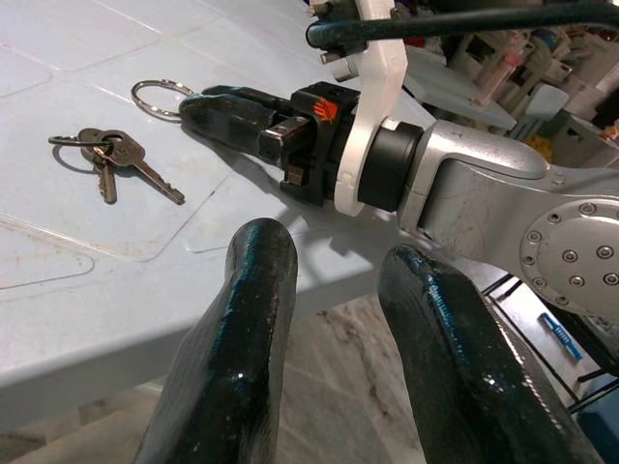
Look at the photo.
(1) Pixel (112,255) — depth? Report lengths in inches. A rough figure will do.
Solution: It's 6 in away.
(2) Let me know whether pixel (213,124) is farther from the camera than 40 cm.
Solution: No
